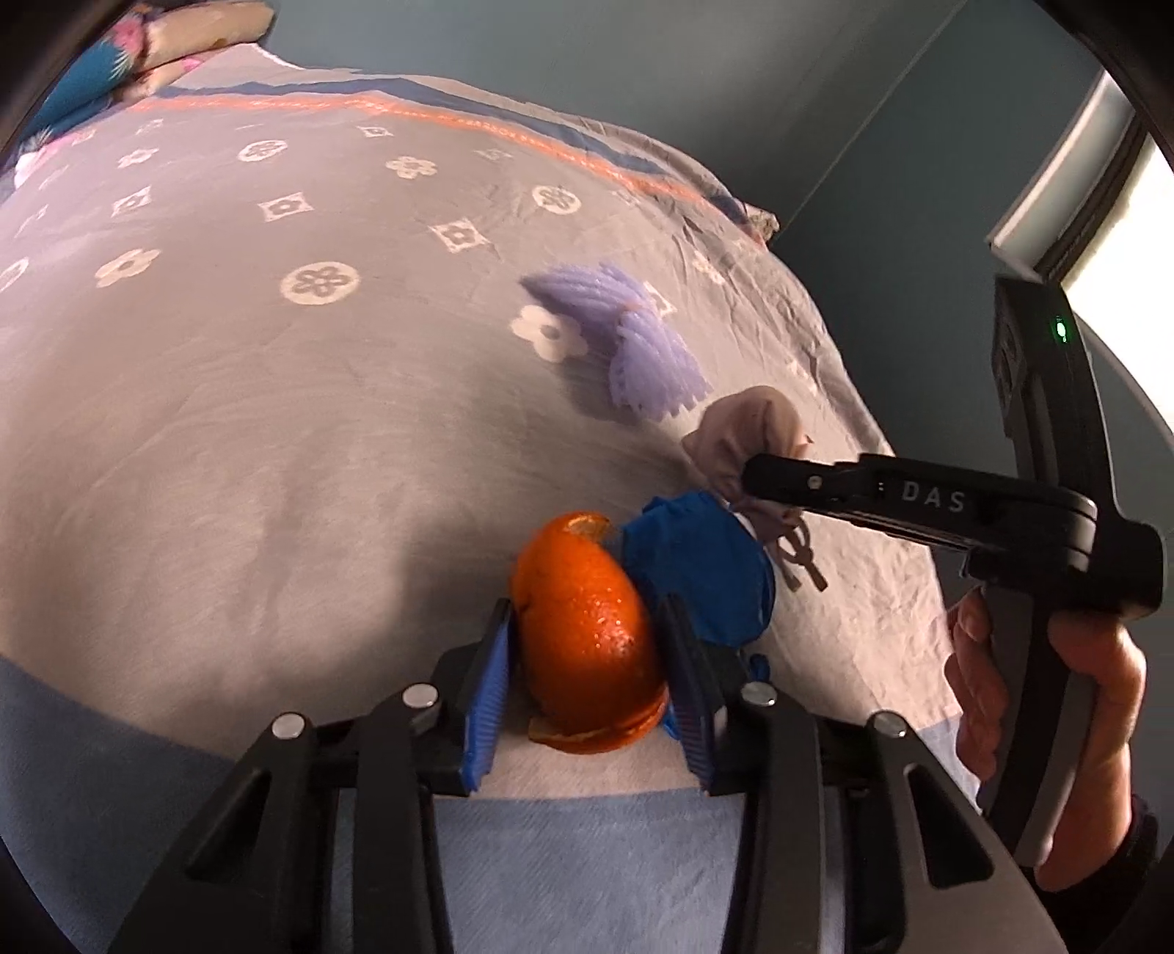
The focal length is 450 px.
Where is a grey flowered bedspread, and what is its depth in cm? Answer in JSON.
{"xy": [257, 412], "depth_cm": 13.7}
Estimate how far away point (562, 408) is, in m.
0.210
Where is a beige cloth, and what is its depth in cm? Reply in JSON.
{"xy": [749, 426], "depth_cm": 18.2}
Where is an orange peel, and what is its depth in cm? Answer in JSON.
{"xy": [588, 646], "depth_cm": 10.1}
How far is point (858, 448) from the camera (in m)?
0.345
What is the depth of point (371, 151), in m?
0.281
